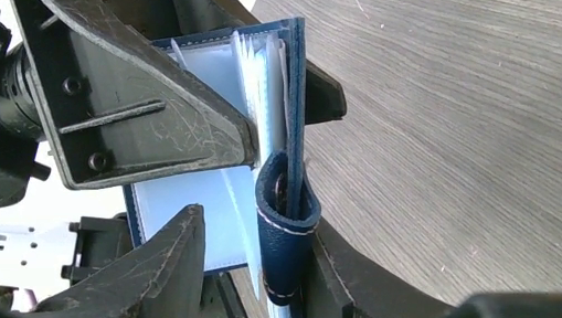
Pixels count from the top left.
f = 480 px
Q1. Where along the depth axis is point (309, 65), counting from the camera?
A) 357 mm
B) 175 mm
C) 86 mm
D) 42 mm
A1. B) 175 mm

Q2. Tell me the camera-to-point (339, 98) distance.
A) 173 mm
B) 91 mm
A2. A) 173 mm

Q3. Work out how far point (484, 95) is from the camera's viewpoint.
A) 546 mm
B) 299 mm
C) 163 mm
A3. B) 299 mm

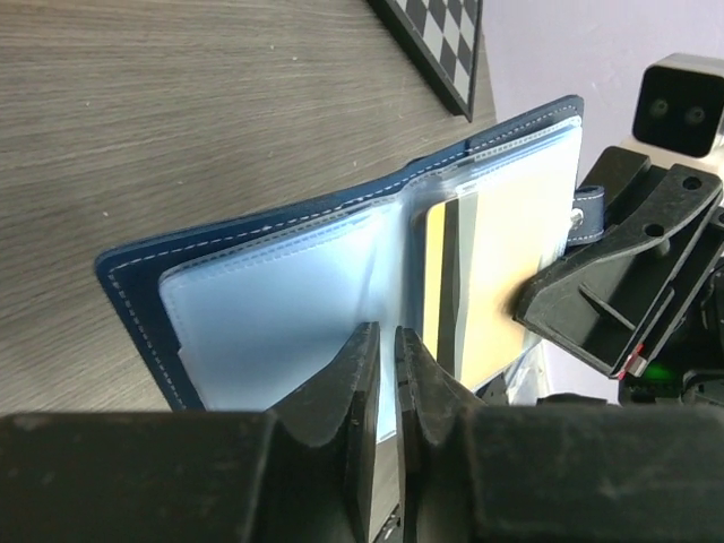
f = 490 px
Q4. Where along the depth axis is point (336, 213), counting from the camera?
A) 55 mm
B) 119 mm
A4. B) 119 mm

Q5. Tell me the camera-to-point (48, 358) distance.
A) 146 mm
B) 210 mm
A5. B) 210 mm

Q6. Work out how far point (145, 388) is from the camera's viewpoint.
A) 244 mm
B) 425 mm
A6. A) 244 mm

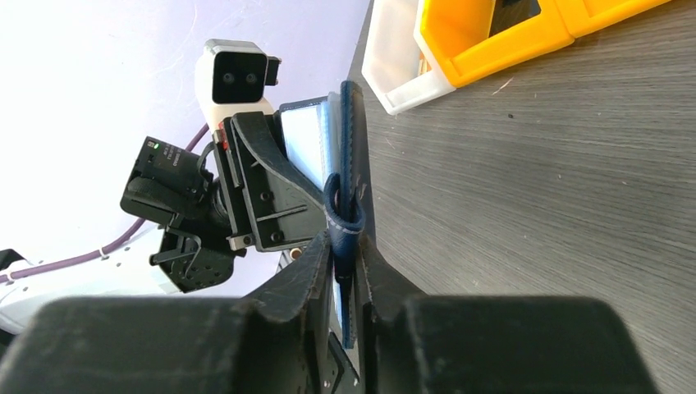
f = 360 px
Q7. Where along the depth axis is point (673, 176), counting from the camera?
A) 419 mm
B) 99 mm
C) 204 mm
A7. C) 204 mm

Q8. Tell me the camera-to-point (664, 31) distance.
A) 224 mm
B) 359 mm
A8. A) 224 mm

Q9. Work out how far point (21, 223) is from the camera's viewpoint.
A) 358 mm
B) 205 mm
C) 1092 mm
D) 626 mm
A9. D) 626 mm

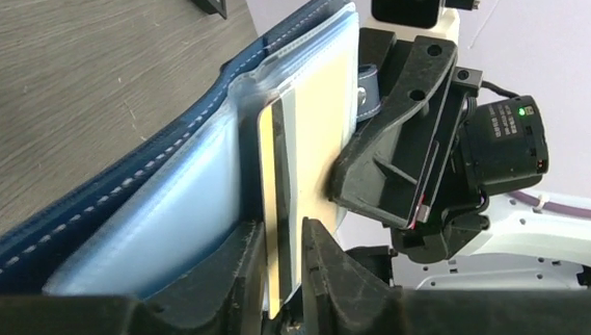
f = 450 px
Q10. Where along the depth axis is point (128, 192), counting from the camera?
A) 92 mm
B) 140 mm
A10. A) 92 mm

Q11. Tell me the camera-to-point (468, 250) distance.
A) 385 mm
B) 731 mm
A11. A) 385 mm

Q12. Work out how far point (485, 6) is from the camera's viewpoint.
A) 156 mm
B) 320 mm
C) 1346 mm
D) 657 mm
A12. D) 657 mm

